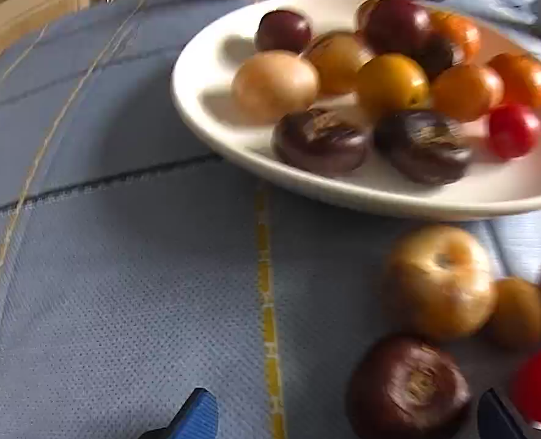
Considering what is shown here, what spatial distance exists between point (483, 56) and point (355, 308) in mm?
237

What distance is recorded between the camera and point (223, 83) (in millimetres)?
227

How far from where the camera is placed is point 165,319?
0.146 meters

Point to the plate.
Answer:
(535, 185)

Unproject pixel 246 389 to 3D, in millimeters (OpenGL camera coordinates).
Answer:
(-10, -60, -125)

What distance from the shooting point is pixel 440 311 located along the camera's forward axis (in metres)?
0.111

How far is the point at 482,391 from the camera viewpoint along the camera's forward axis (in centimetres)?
11.3

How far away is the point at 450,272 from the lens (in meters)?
0.113

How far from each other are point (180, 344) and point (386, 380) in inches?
3.13

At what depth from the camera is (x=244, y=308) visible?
14.5cm

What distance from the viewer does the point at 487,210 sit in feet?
0.398

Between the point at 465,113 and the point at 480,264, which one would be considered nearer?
the point at 480,264

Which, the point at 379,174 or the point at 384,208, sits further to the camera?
the point at 379,174

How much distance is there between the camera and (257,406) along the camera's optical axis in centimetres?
12.0

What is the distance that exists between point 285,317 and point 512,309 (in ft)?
0.282

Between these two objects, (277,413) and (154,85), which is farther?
(154,85)

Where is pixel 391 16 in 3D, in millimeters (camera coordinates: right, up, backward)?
(63, 124, -192)

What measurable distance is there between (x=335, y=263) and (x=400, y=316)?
39 millimetres

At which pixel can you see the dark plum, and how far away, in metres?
(406, 392), 0.100 metres
